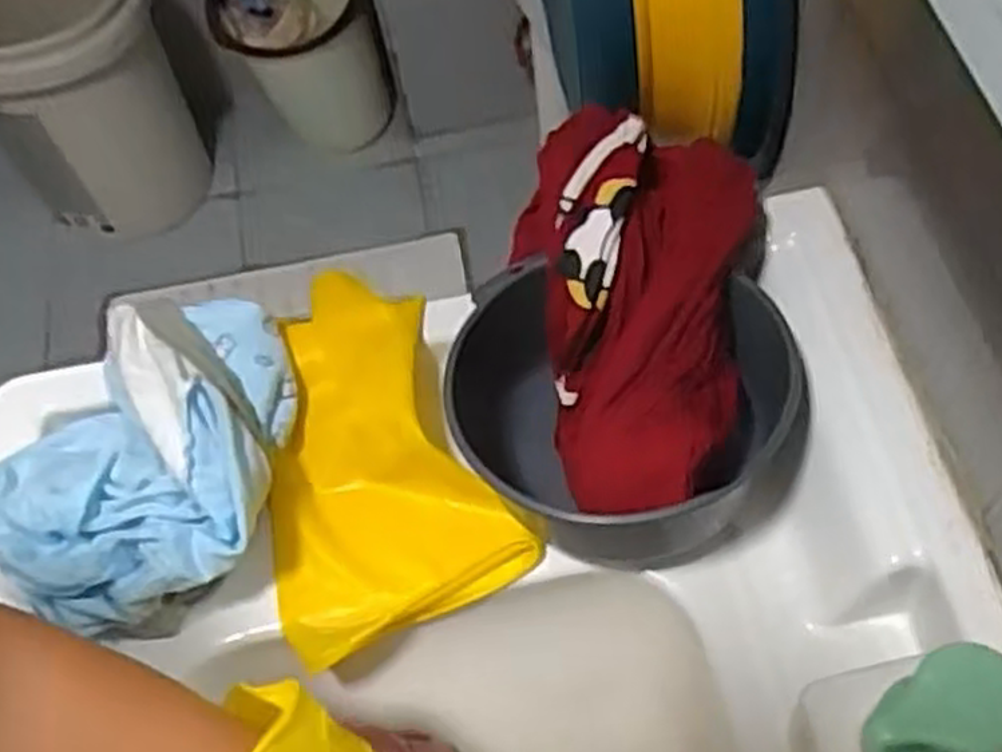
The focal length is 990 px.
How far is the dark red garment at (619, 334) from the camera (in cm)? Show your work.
Edges: (630, 110), (585, 513)
Real span: about 19.9 cm
Apparent span = sqrt((630 - 585)^2 + (513 - 110)^2) = 406 px
Distance = focal length * real span / apparent span = 990 * 19.9 / 406 = 48.5 cm
